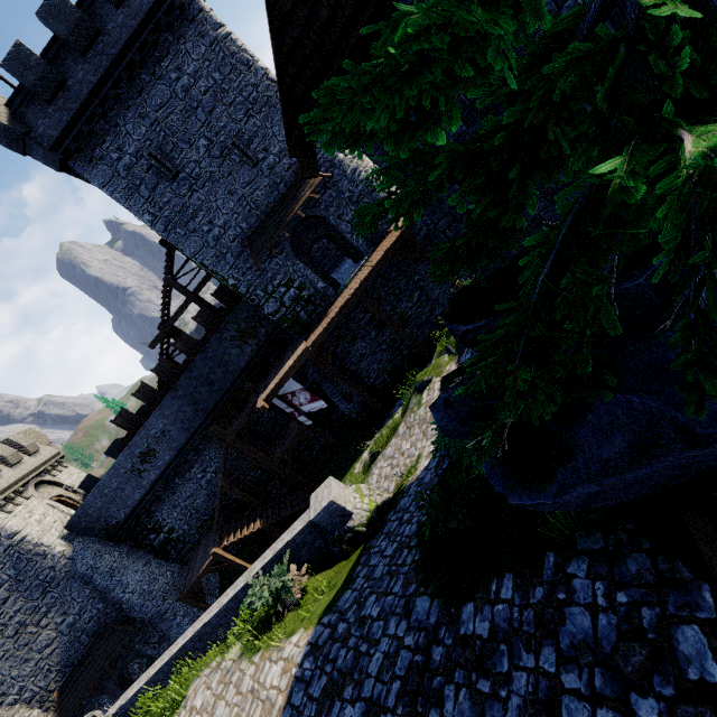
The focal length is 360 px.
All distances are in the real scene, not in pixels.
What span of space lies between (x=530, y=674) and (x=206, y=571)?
64.9 ft

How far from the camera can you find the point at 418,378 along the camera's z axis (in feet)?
48.5

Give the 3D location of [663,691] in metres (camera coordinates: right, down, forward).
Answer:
(2.85, 3.11, 3.34)

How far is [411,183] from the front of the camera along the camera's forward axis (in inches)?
119

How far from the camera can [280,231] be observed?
18.9 m

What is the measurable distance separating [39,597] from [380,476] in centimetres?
2143

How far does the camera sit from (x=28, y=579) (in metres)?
19.8

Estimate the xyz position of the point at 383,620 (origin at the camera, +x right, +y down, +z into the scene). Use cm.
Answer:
(47, 492, 675)

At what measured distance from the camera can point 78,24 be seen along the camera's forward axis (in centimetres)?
1508

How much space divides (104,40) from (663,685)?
25277 millimetres

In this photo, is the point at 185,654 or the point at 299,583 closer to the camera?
the point at 299,583

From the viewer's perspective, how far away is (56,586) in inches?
798

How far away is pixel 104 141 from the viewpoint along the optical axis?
16953 millimetres

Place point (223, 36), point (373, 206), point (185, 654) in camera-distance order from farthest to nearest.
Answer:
point (223, 36)
point (185, 654)
point (373, 206)

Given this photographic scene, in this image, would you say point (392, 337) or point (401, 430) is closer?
point (401, 430)

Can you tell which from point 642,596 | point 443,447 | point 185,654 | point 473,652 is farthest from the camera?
point 185,654

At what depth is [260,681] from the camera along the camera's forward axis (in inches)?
310

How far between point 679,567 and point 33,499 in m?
30.7

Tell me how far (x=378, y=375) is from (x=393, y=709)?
1687cm

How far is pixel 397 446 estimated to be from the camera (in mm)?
13938

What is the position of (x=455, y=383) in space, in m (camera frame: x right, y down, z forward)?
(1.15, 0.30, 4.25)

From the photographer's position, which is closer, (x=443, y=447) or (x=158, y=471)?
(x=443, y=447)

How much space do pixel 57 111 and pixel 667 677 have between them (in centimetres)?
2494
